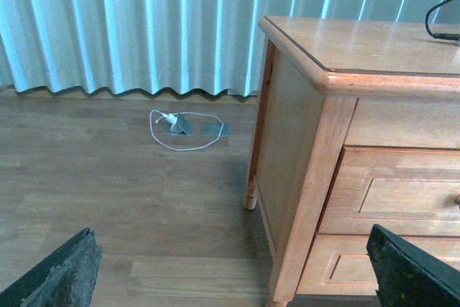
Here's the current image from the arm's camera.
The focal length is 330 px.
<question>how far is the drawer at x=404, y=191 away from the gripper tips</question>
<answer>approx. 437 mm</answer>
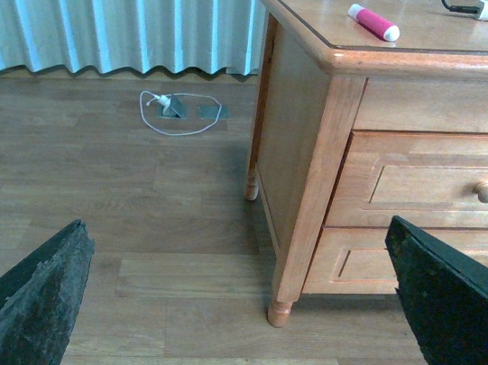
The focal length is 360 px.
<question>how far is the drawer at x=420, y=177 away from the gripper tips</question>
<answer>approx. 430 mm</answer>
